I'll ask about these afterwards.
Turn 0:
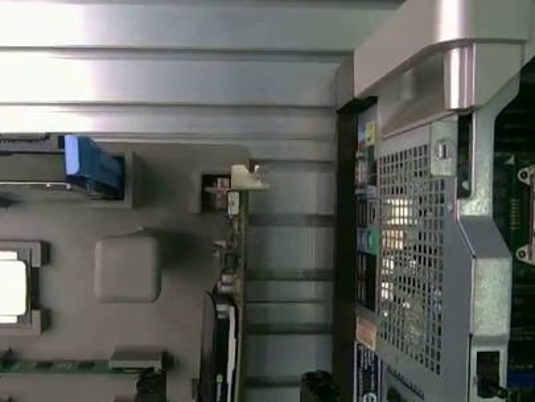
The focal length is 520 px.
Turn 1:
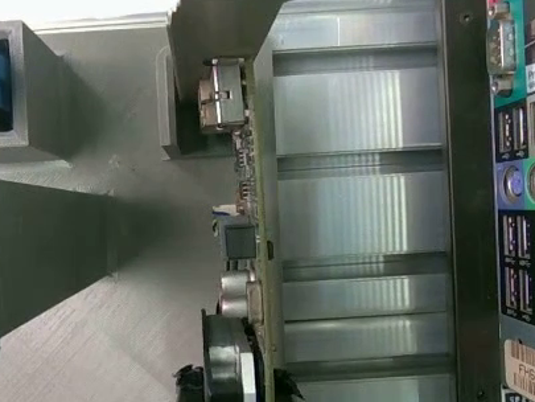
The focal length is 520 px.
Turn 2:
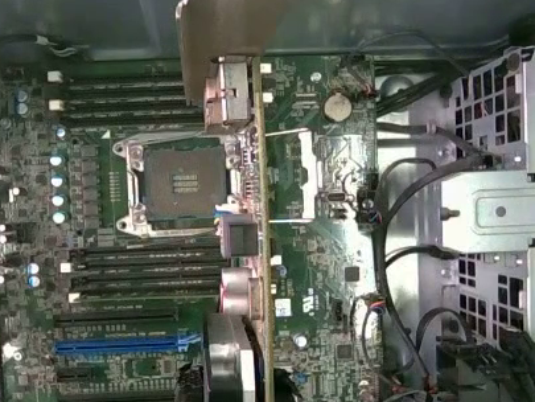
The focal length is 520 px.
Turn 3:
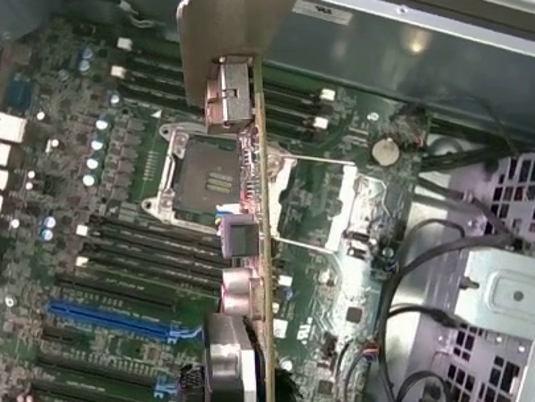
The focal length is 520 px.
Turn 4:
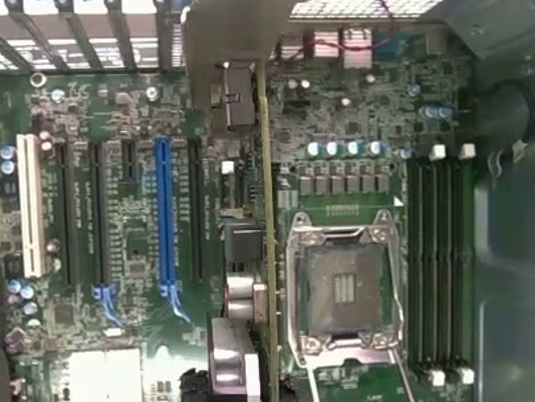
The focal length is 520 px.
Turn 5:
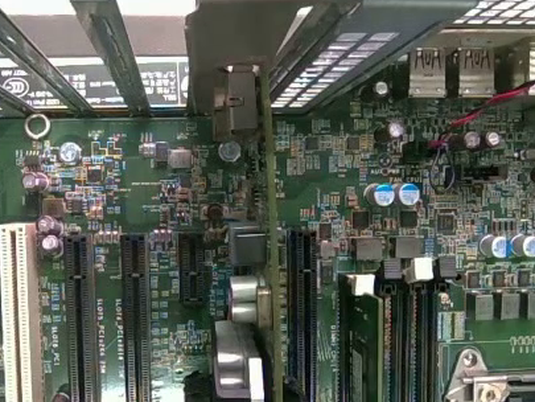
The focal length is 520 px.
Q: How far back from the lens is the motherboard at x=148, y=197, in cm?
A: 18.9 cm
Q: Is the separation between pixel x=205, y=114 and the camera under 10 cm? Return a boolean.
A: false
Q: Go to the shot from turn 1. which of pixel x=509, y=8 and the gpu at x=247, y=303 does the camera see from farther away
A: pixel x=509, y=8
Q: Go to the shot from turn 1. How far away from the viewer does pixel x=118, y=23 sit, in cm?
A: 19.9 cm
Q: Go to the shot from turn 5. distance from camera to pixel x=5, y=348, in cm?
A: 16.8 cm
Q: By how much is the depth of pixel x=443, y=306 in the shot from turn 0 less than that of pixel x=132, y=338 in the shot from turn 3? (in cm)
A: 12.5 cm
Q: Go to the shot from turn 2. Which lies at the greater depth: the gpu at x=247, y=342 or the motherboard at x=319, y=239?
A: the motherboard
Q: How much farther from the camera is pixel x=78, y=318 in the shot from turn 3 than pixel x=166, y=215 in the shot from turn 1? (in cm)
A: 17.1 cm
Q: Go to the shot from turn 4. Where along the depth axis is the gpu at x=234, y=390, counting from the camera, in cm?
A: 11.4 cm
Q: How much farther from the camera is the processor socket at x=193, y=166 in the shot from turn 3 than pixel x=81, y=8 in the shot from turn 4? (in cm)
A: 16.1 cm
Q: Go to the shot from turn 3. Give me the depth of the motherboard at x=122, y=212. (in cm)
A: 37.1 cm
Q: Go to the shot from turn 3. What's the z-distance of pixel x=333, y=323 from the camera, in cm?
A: 39.1 cm
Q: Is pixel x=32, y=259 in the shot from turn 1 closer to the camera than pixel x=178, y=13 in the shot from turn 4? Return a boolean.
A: true
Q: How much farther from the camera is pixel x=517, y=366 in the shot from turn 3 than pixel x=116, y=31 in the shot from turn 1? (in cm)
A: 14.2 cm
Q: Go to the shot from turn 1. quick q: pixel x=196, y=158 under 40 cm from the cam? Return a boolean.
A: true
